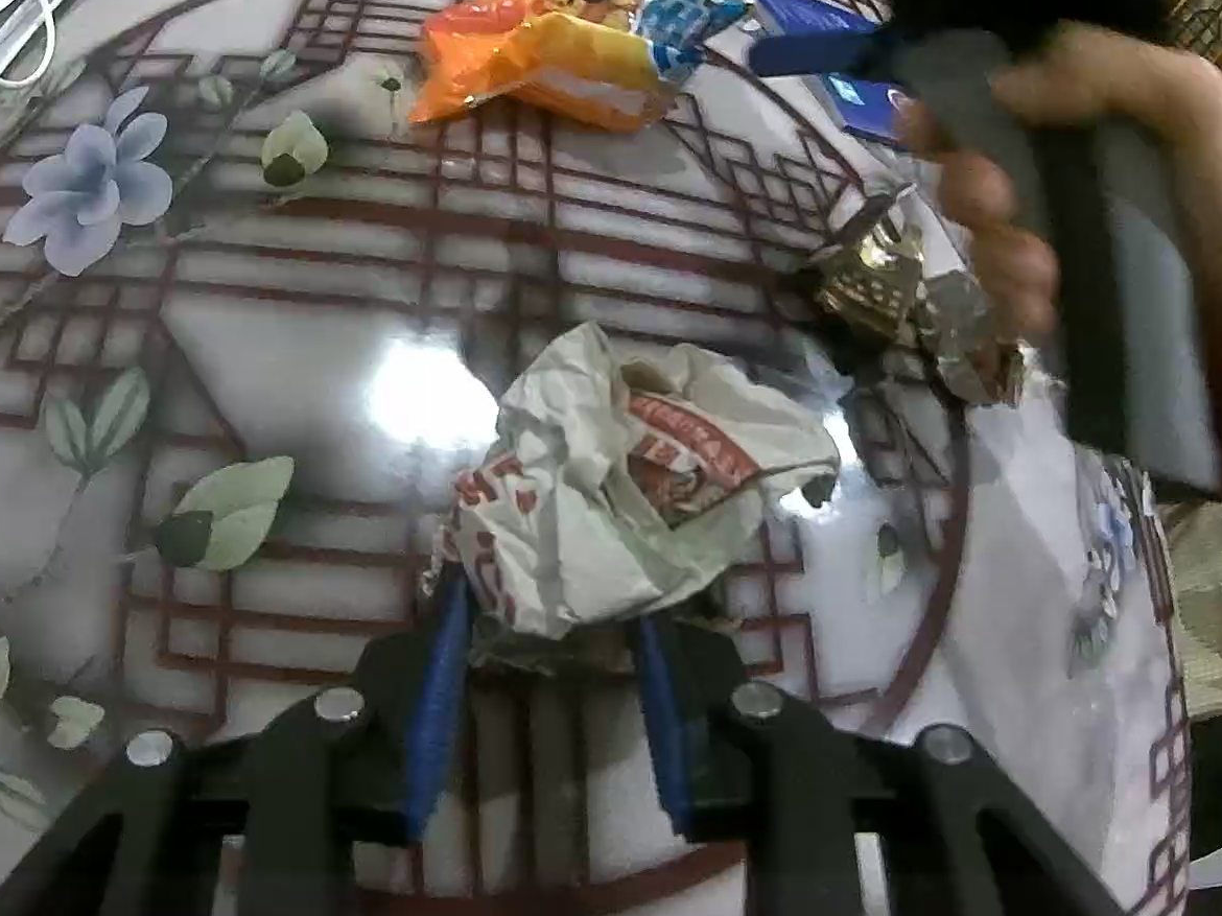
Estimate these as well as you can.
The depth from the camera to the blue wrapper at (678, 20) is 213 mm.
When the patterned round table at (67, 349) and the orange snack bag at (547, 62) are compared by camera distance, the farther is the orange snack bag.
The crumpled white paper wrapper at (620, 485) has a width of 59 mm.
